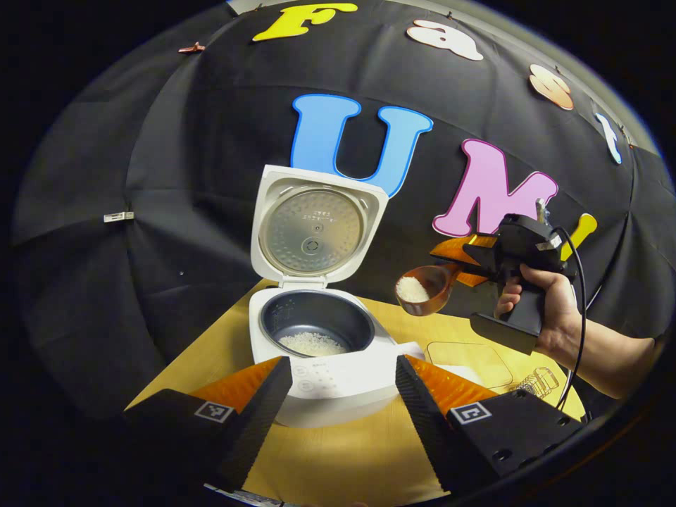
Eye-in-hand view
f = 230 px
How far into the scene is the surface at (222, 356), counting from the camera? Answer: Close to 0.378 meters.
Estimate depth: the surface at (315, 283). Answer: About 0.487 meters.
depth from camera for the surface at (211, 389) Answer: Depth: 0.085 meters.
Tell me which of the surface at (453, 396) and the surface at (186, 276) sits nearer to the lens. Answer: I'd say the surface at (453, 396).
